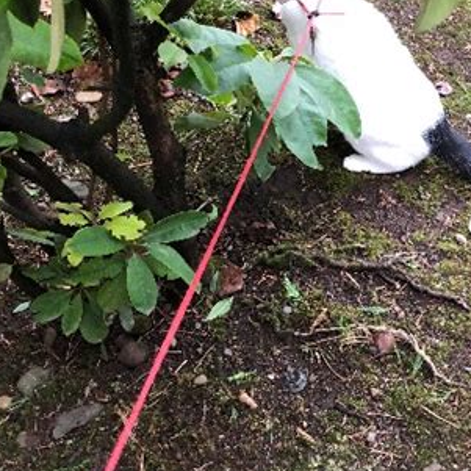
The exposed tree root @ (x=359, y=266) is less than 0.9 meters from camera, true? Return a boolean.
False
Work out how far the white and black cat @ (x=376, y=74) is from the camera's viewpoint. [m] Leave out the unit.
1.62
Quick check: how far is the white and black cat @ (x=376, y=74) from the exposed tree root @ (x=359, y=266)? [m] Leave out the unit.
0.25
Guess how far the spot at (x=290, y=108) is from the lens. [m] Leave out the unit.
1.30
Estimate, in the real 3D scene, the distance from the spot at (x=435, y=288) to the spot at (x=371, y=362). [m] Leave out the unit.
0.13
Please report the distance between the lens and the spot at (x=371, y=362). [m] Leave out the unit.
1.46
